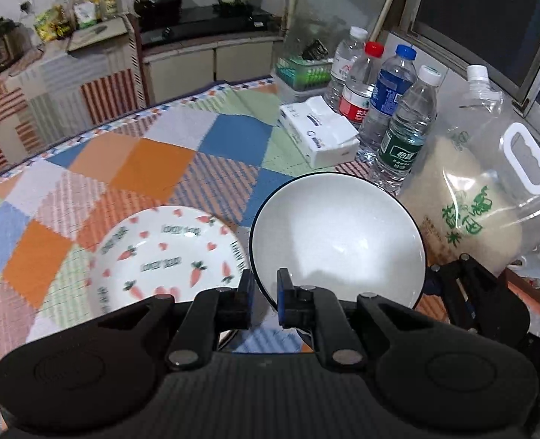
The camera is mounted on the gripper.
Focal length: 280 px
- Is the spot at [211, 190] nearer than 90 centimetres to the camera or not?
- yes
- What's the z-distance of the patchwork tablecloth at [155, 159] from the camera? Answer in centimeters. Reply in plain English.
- 45.5 centimetres.
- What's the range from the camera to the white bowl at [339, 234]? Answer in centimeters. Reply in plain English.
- Its depth is about 20.3 centimetres.
